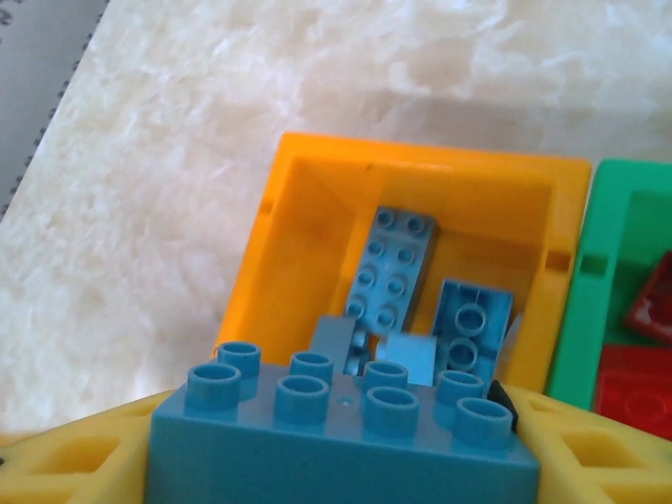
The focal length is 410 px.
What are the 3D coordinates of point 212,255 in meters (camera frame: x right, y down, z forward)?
(-0.084, -0.001, 0.282)

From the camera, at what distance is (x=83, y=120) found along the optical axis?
376mm

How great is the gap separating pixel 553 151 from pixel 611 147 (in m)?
0.03

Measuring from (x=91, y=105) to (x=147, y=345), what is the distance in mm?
238

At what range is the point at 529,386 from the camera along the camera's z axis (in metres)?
0.12

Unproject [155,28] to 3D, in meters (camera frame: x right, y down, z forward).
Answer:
(-0.160, -0.202, 0.363)

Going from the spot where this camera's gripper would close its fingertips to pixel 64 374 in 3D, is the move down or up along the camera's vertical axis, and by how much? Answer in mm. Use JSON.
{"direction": "down", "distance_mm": 55}

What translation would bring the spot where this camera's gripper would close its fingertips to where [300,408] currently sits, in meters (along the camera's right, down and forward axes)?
(-0.007, -0.009, -0.022)

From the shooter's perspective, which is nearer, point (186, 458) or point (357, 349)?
point (186, 458)

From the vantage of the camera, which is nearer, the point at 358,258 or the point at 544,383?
the point at 544,383

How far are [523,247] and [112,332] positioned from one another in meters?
0.28

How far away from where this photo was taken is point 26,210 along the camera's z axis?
0.38 metres

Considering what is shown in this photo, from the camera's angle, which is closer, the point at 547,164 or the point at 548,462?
the point at 548,462

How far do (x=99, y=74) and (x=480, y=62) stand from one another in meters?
0.34

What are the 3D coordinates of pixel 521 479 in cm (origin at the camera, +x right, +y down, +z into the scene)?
(2.9, 3.5, 6.4)

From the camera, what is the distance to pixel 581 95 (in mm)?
210

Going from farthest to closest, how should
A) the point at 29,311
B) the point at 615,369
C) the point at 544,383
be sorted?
the point at 29,311 > the point at 615,369 > the point at 544,383

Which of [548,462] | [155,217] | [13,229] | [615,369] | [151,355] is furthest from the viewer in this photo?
[13,229]

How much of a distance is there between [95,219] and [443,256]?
28.5cm

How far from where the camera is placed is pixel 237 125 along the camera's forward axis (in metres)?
0.30

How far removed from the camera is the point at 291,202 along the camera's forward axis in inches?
7.18

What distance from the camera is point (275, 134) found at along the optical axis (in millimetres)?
284

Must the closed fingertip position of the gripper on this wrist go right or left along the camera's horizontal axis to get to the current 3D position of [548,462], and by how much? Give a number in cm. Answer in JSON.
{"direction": "right", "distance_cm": 3.3}

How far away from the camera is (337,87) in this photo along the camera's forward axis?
27.2 centimetres

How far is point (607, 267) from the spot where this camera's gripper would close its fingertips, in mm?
91

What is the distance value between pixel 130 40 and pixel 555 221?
0.40 metres

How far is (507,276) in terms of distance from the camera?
20.2 cm
